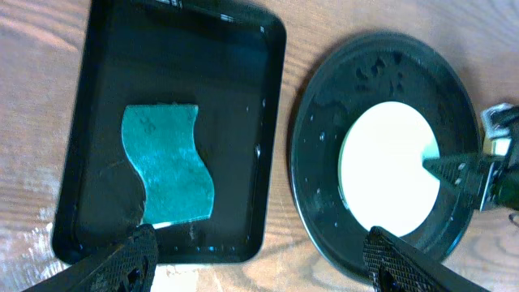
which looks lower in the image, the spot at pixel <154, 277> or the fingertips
the spot at pixel <154, 277>
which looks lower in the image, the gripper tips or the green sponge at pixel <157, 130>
the gripper tips
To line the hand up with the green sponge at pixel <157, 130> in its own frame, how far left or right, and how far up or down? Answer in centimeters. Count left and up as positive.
10.7, -3.2
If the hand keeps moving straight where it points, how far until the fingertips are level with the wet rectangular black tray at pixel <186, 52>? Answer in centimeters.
23.2
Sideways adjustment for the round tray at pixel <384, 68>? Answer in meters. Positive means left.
-0.178
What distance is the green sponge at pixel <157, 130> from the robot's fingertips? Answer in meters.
0.212
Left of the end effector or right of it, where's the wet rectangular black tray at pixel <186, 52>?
left
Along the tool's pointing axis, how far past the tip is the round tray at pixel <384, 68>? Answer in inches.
12.7
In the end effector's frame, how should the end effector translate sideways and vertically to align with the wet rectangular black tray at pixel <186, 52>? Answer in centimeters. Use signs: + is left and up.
8.2, 3.8
